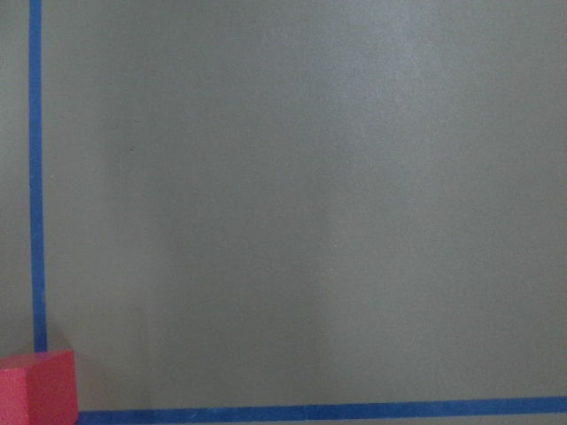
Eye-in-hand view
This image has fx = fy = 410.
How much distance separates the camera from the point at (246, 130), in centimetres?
It's about 29.1 cm away.
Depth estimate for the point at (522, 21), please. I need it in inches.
Somewhere near 11.0 in.
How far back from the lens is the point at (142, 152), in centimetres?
Its depth is about 29.7 cm.
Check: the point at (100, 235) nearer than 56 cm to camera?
yes
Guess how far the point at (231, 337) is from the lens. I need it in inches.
It's 11.0 in away.
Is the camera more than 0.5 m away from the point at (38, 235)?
no
